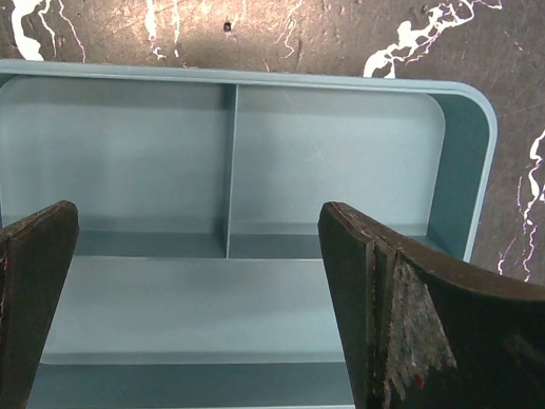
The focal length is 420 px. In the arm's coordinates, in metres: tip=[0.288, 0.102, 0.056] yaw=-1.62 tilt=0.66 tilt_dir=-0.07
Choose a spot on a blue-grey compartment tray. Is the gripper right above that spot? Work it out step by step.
Blue-grey compartment tray: at (199, 174)
Spot straight below the gripper: (197, 177)
Gap right in the image: about 0.000 m
Gap up in the image: about 0.002 m
Image right, in the arm's axes = (cos(yaw), sin(yaw)) = (cos(-1.62), sin(-1.62)) = (-0.049, -0.999)
Image up, in the arm's axes = (-sin(yaw), cos(yaw)) = (0.999, -0.049)
Move = gap right * image right + gap up * image up = 0.000 * (-0.049, -0.999) + 0.002 * (0.999, -0.049) = (0.002, 0.000) m
Goal = tip + move = (0.288, 0.102) + (0.002, 0.000) = (0.290, 0.102) m
Distance to move = sqrt(0.002^2 + 0.000^2) = 0.002 m
Lined up (within 0.02 m)? 0.002 < 0.02, so yes
